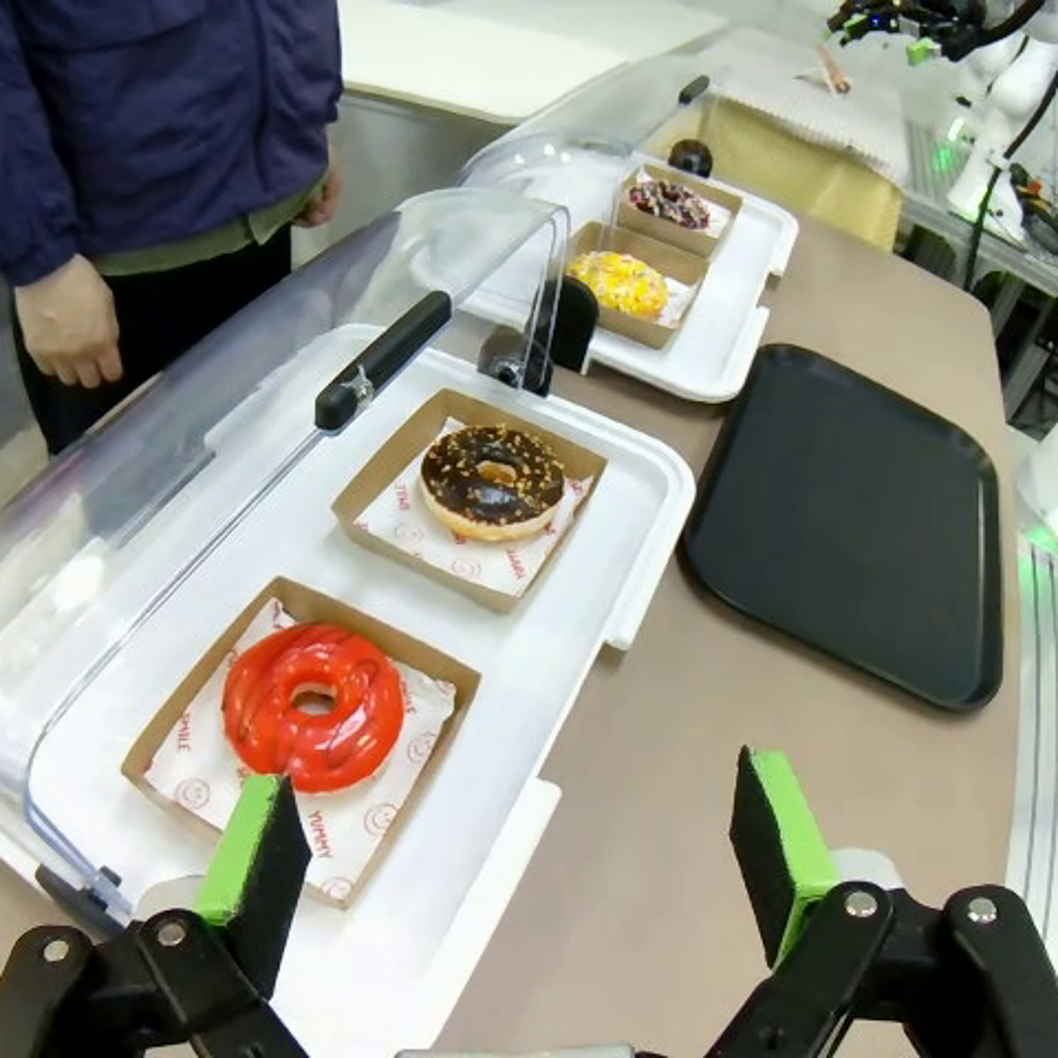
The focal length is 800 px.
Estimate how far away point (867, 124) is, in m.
1.452
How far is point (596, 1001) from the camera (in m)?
0.338
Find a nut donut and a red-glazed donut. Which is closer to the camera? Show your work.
Nut donut: pixel (492, 479), depth ≈ 51.6 cm
Red-glazed donut: pixel (331, 750), depth ≈ 37.2 cm
Depths: 37.2 < 51.6
Answer: red-glazed donut
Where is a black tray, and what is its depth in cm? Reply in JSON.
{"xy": [845, 519], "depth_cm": 56.8}
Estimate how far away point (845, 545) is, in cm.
55.1
